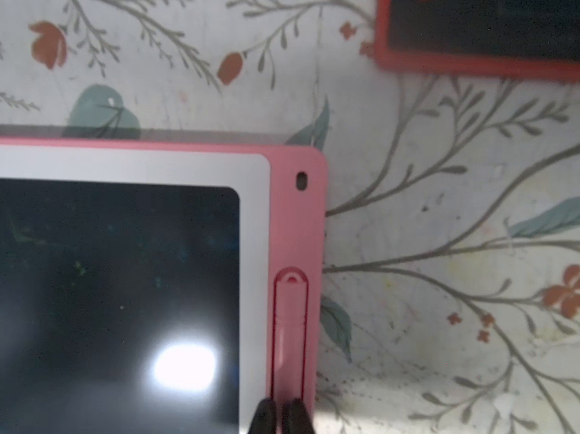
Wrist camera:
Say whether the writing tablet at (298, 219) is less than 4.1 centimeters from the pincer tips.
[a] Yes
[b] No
b
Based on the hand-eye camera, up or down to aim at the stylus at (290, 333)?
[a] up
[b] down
a
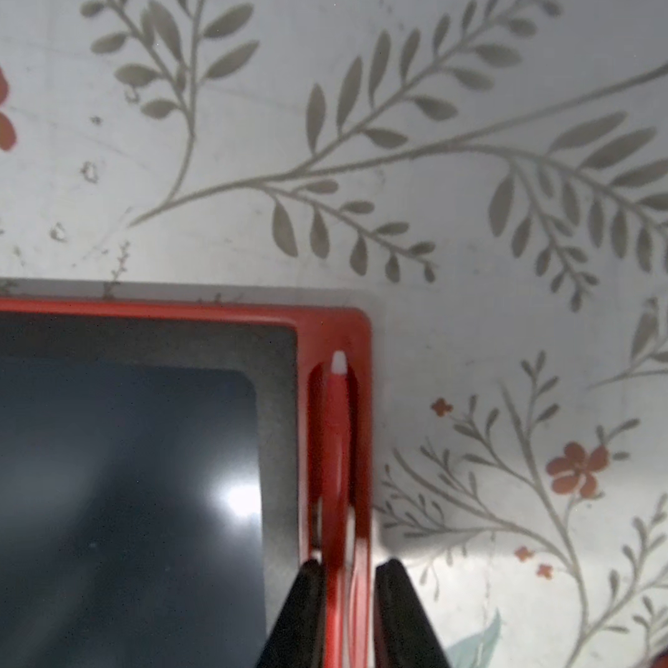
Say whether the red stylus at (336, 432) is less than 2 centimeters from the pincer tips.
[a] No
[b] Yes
a
